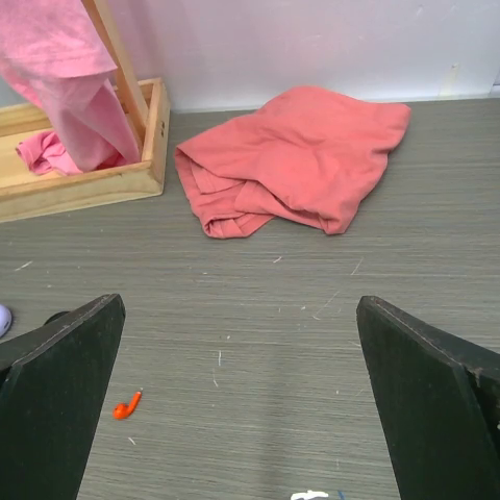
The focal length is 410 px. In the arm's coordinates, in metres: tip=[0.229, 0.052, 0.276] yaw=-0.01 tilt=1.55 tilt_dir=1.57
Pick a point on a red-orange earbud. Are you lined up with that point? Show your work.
Red-orange earbud: pixel (121, 411)
Where the gripper would land if lowered vertically: (288, 463)
Error right in the image ≈ -0.159 m
Error up in the image ≈ 0.048 m
Image right, in the arm's axes = (cos(yaw), sin(yaw)) = (cos(-0.01), sin(-0.01)) = (1.000, -0.010)
Image up, in the arm's axes = (-sin(yaw), cos(yaw)) = (0.010, 1.000)
Move = error right × image right + error up × image up = -0.159 × (1.000, -0.010) + 0.048 × (0.010, 1.000) = (-0.159, 0.050) m
Target = tip + move = (0.229, 0.052) + (-0.159, 0.050) = (0.070, 0.102) m
Length of the move = √((-0.159)² + 0.050²) = 0.167 m
Lined up (within 0.02 m)? 0.167 ≥ 0.02, so no
